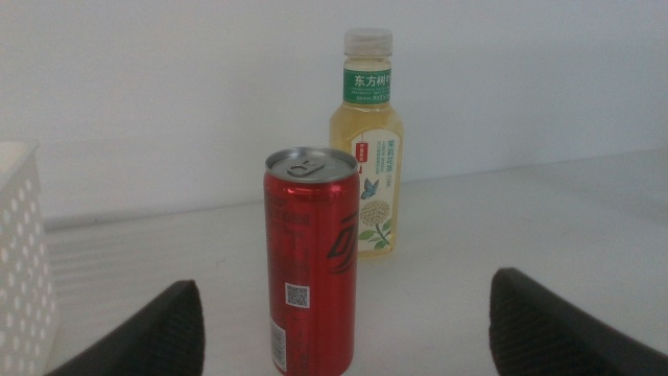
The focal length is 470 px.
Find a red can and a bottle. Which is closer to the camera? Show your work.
Red can: at (311, 179), depth: about 25.2 cm
Bottle: at (365, 121), depth: about 39.6 cm
Comparison: 25.2 < 39.6
Answer: red can
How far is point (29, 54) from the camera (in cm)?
44.4
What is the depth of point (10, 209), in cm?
26.9
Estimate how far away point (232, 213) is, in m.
0.57
